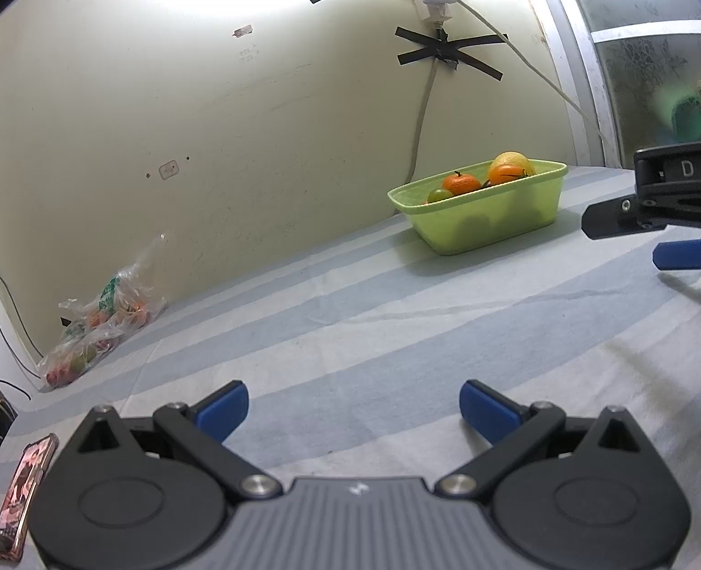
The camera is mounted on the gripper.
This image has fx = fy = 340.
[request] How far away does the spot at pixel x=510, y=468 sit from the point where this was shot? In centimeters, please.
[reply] 6 centimeters
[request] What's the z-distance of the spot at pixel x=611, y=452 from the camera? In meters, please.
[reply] 0.05 meters
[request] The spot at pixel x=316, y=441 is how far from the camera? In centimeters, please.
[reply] 16 centimeters
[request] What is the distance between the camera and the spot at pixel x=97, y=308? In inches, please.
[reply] 18 inches
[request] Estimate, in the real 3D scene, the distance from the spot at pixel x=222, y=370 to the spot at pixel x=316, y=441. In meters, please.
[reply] 0.13 meters
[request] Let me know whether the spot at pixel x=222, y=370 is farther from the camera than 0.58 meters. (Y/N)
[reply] N
